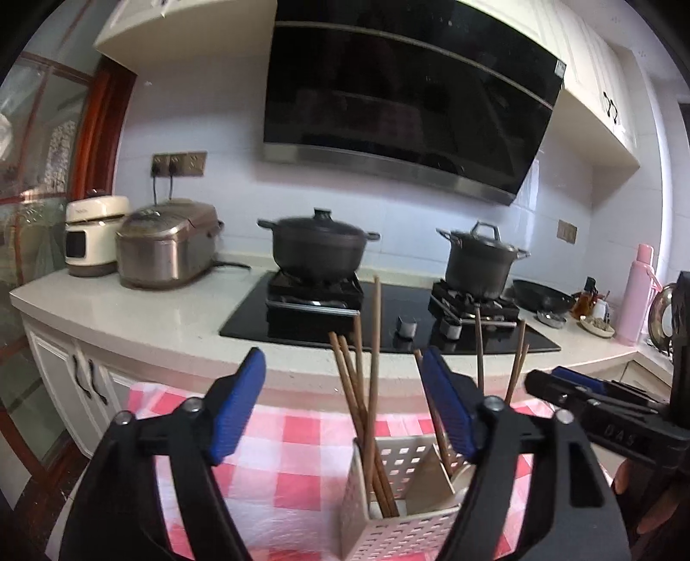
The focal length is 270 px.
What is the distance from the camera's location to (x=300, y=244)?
1.836 ft

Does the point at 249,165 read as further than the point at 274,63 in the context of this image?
Yes

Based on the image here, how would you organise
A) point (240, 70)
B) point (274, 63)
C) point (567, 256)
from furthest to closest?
point (567, 256) → point (240, 70) → point (274, 63)

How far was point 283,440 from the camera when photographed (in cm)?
34.1

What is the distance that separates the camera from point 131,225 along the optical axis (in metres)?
0.498

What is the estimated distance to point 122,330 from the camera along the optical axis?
357mm

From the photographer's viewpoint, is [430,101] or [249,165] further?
[249,165]

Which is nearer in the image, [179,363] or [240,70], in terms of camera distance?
[179,363]

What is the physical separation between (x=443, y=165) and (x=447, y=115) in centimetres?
17.4

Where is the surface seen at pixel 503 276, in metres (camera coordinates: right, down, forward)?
(0.440, -0.021, 0.641)

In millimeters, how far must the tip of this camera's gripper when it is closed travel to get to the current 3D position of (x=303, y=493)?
262

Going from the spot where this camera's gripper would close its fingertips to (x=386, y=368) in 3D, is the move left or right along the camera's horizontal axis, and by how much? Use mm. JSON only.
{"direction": "right", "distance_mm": 68}

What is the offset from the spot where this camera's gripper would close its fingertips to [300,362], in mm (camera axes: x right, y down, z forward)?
(-67, 85, 263)

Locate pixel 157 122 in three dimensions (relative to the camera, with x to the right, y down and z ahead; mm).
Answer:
(-753, -652, 729)

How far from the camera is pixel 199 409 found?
2.77 inches

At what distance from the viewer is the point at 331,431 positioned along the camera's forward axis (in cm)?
37.6

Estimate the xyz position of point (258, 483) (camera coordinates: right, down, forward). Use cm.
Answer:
(-10.8, 25.2, 25.6)

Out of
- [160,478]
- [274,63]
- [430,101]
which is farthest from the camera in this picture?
[430,101]

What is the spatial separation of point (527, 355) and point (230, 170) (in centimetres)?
105.6

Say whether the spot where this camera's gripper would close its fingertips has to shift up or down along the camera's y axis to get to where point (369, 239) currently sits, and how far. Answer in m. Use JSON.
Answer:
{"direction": "up", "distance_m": 0.146}

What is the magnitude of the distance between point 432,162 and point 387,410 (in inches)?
28.51

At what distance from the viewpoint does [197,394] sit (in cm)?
38.9

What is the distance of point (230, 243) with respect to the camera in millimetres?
901

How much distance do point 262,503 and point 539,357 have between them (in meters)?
0.609

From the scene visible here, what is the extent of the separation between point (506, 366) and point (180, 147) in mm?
1213

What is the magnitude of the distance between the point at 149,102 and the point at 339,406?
1289 millimetres

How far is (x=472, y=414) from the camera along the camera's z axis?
0.073 meters
